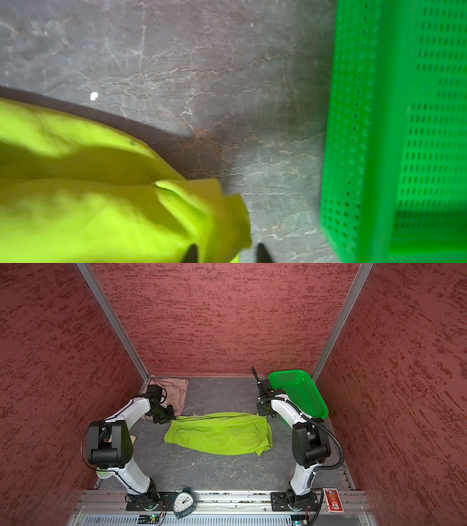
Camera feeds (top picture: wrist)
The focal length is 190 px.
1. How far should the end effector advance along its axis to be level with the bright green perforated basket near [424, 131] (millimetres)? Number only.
112
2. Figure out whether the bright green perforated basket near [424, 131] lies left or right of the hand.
right
